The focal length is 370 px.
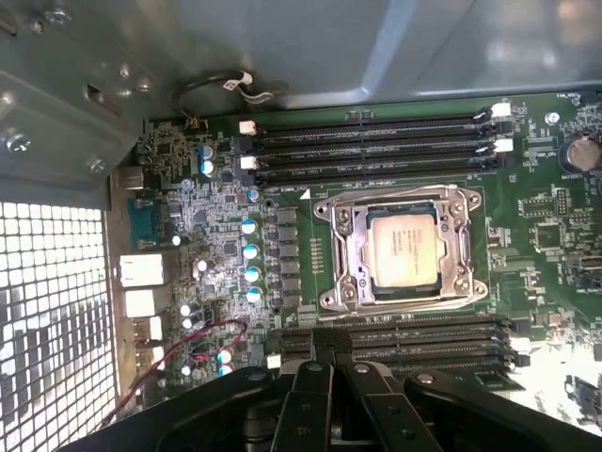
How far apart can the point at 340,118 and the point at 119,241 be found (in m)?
0.15

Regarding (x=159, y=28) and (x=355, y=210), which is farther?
(x=355, y=210)

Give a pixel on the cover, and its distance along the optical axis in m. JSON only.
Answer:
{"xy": [341, 247], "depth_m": 0.224}

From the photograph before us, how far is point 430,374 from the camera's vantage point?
0.371 ft

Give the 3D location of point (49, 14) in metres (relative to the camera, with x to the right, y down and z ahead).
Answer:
(-0.078, -0.066, 0.113)

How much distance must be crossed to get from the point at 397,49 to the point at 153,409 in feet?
0.53

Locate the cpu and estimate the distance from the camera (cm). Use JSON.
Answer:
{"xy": [403, 247], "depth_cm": 21.9}

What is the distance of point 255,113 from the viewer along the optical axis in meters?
0.23

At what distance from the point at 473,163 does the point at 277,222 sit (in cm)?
12.4

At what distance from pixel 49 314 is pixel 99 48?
107mm

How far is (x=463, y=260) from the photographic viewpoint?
0.725 feet

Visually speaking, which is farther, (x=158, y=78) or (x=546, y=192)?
(x=546, y=192)

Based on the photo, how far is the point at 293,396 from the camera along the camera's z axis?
96 millimetres

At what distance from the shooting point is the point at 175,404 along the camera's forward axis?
9.3 centimetres

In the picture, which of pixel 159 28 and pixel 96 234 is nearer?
pixel 159 28

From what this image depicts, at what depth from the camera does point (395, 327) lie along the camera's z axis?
0.738 feet

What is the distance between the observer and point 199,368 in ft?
0.75

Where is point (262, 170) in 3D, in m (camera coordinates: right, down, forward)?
(-0.023, -0.035, 0.221)

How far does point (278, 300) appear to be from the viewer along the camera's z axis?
22.8 centimetres
